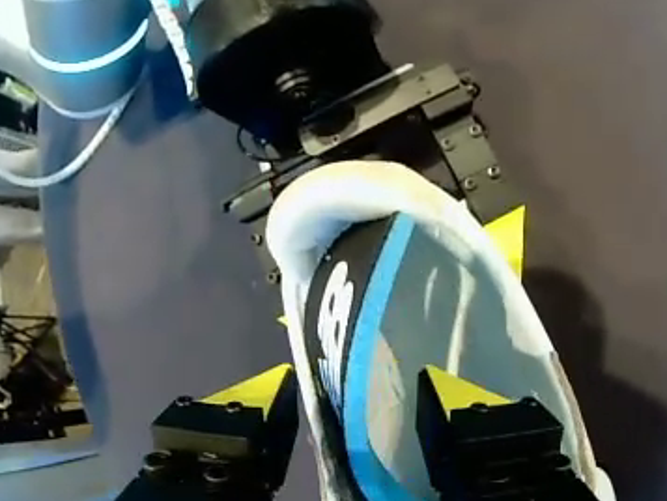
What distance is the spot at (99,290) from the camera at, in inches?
I'd say 13.0 in.
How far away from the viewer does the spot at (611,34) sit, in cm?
Close to 16.9 cm.
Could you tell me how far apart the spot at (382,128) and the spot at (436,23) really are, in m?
It comes to 0.120 m.
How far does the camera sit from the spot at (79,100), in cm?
Estimated at 24.3 cm.
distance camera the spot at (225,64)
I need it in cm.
11.5 cm from the camera.
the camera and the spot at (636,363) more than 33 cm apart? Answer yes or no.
no
